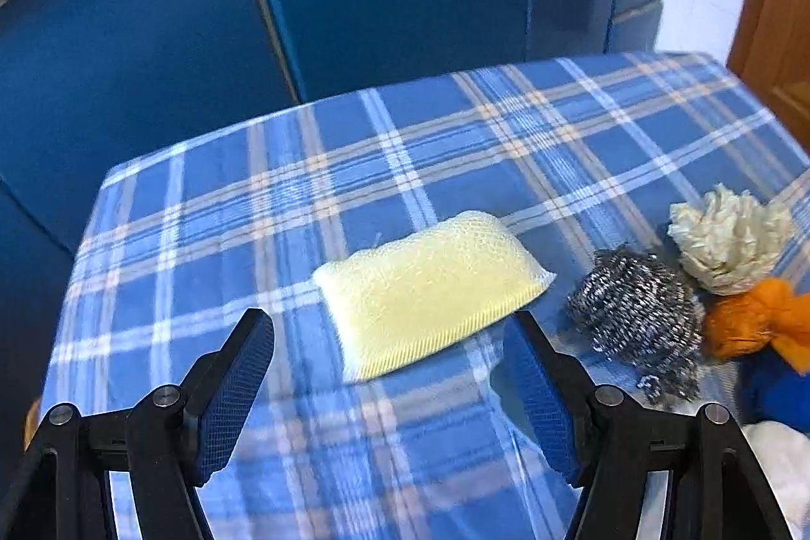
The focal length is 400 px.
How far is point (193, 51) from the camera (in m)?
0.375
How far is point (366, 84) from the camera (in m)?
0.548
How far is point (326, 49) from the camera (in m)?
0.473
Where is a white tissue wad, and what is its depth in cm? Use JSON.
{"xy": [731, 242], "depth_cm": 12.4}
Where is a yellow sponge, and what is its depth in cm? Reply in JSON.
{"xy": [409, 298], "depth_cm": 15.4}
